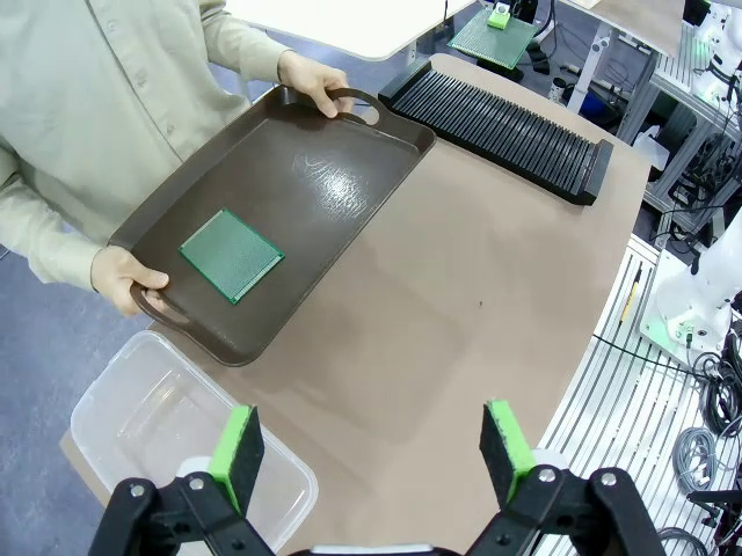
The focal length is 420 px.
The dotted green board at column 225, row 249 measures 8.7 cm across.
